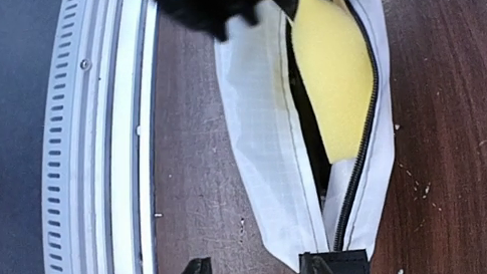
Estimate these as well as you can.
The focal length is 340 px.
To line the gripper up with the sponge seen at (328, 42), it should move 3.0 cm right and 5.1 cm up.
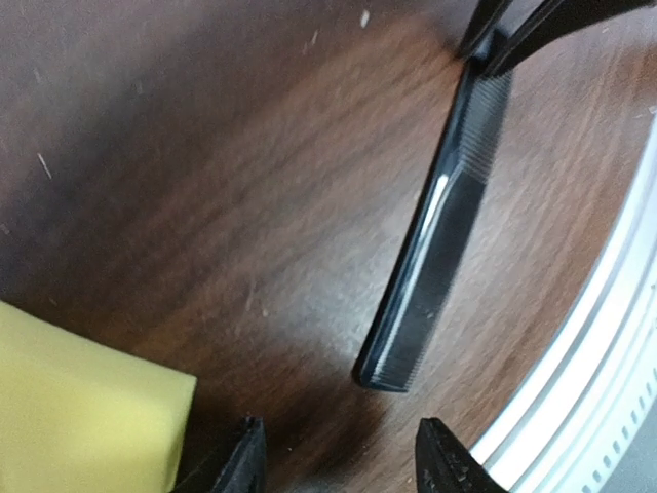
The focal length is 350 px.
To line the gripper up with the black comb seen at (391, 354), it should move 1.7 cm right and 0.8 cm up.
